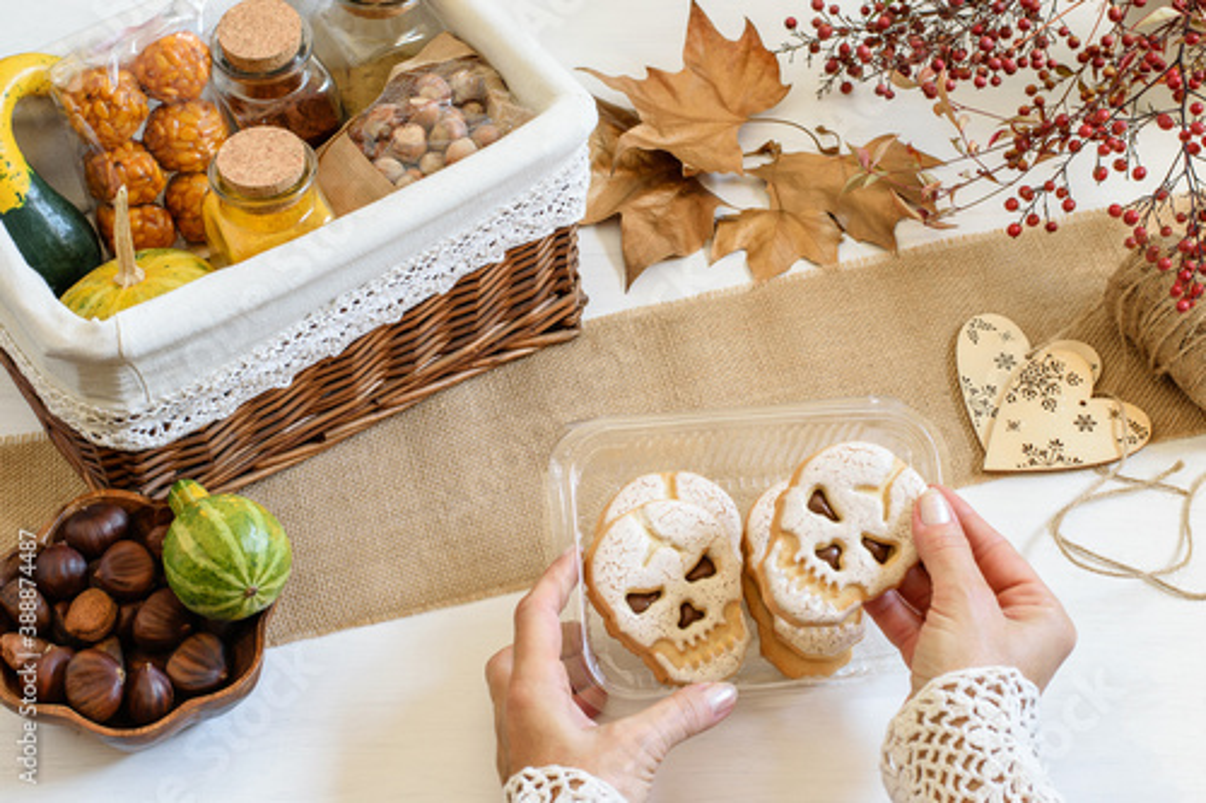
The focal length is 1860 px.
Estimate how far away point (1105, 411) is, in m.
1.011
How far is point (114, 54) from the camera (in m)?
0.956
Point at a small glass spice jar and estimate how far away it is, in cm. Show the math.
Position in the image: (261, 194)
Endpoints: (215, 264), (297, 138)
Apparent size = √((297 - 215)² + (264 - 138)²) = 150 px
Actual size ≈ 7.2 cm
Distance = focal length × actual size / apparent size = 1860 × 7.2 / 150 = 89.3 cm
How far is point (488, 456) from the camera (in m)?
1.010
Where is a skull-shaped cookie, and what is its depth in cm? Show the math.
Position in the image: (785, 632)
Endpoints: (751, 510), (826, 673)
Apparent size = √((826 - 751)² + (673 - 510)²) = 179 px
Actual size ≈ 8.7 cm
Distance = focal length × actual size / apparent size = 1860 × 8.7 / 179 = 90.4 cm
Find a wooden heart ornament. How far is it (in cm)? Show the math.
Position in the image: (1060, 418)
Endpoints: (997, 418), (1149, 420)
Apparent size = √((1149 - 997)² + (420 - 418)²) = 152 px
Actual size ≈ 8.2 cm
Distance = focal length × actual size / apparent size = 1860 × 8.2 / 152 = 100.3 cm
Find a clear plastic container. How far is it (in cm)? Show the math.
Position in the image: (741, 476)
Endpoints: (553, 553), (920, 418)
Apparent size = √((920 - 553)² + (553 - 418)²) = 391 px
Actual size ≈ 20.4 cm
Distance = focal length × actual size / apparent size = 1860 × 20.4 / 391 = 97.0 cm
